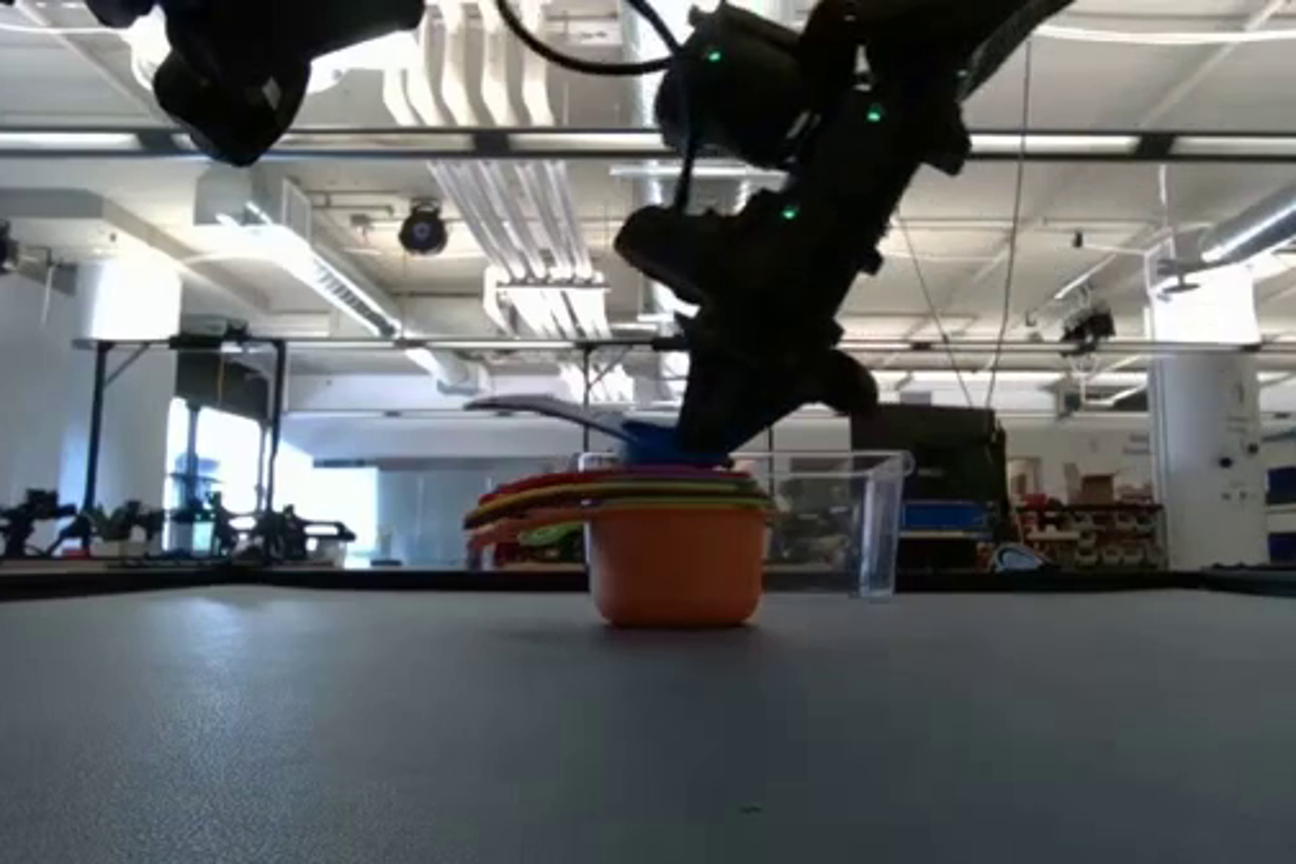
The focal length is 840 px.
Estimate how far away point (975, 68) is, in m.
0.425
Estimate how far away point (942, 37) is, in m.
0.397
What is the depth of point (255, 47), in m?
0.289
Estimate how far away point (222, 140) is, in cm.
33.1
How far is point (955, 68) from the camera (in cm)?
41.9
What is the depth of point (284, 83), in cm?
35.9
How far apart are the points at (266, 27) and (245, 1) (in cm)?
1.5
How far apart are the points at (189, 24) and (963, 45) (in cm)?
32.7
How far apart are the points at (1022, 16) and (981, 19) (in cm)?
3.5
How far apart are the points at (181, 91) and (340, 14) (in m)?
0.079
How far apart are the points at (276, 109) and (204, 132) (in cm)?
3.4
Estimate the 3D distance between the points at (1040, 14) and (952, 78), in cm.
5.3
